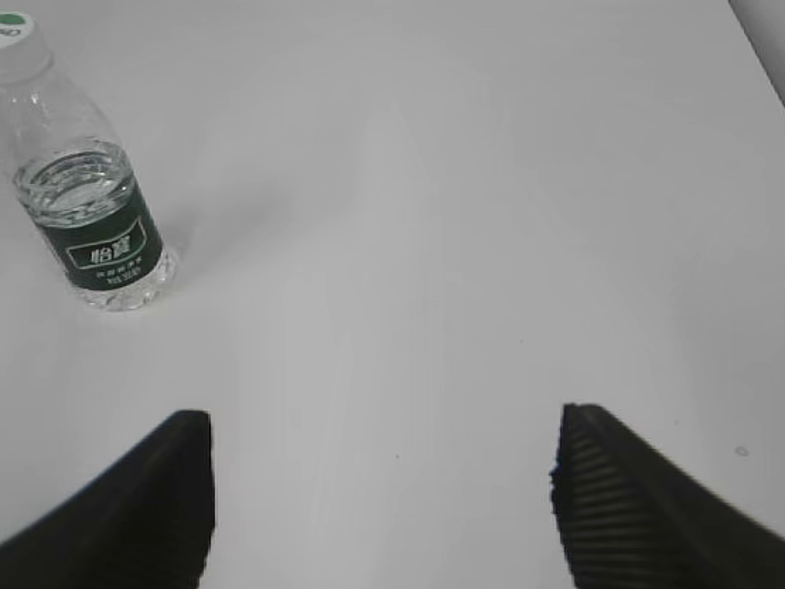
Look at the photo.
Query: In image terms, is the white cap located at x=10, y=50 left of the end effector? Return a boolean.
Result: true
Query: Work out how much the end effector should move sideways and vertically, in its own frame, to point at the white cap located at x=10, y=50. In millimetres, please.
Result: 161 mm left and 52 mm up
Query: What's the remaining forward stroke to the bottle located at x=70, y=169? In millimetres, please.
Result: about 256 mm
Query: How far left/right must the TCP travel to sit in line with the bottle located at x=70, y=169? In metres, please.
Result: 0.156 m left
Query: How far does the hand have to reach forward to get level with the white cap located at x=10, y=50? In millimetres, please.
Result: about 231 mm
